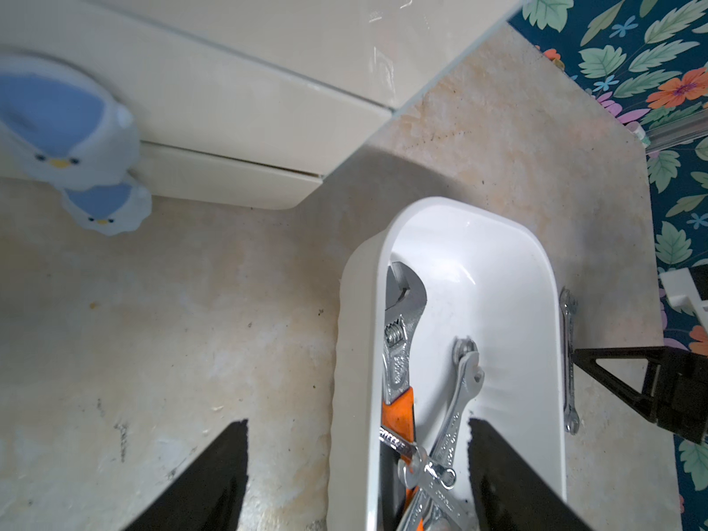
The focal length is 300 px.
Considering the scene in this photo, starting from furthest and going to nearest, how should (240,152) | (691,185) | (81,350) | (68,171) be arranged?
(691,185), (81,350), (240,152), (68,171)

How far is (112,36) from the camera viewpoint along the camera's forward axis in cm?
6.5

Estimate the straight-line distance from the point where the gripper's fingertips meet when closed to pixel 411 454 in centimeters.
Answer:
11.3

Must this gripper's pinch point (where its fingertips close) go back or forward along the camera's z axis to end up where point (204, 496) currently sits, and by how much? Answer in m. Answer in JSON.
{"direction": "back", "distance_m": 0.033}

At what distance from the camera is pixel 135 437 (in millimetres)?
143

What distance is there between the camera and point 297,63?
74 mm

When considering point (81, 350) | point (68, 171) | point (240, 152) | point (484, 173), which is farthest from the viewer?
point (484, 173)

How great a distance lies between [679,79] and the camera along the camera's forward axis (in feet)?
1.45

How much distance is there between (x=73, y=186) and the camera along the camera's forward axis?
83mm

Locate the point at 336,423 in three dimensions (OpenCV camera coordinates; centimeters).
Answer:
(-1.0, 8.7, 17.4)

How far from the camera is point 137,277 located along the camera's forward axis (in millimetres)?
149

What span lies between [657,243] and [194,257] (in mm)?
799

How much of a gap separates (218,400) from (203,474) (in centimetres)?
10.4

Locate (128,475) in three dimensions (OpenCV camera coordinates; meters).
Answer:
(-0.103, 0.091, 0.140)

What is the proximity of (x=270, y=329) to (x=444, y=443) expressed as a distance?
14.8 centimetres

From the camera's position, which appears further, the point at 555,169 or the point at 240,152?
the point at 555,169

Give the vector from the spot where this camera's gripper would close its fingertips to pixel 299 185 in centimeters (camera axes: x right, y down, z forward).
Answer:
(-3.0, -8.7, 4.8)

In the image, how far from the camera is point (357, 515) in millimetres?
132

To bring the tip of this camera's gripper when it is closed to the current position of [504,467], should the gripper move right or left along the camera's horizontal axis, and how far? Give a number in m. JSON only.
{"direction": "right", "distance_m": 0.039}

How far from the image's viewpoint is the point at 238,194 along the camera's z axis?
0.15 meters

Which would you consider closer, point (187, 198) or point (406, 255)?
point (187, 198)

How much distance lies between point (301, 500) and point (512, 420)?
15.4cm

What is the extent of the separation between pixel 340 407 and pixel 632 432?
485 millimetres

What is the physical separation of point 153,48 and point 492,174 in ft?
0.98

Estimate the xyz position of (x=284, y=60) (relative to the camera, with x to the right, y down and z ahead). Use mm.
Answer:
(-17, -47, 73)

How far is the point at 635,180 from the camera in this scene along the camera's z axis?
509 millimetres

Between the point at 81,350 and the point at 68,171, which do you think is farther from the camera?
the point at 81,350
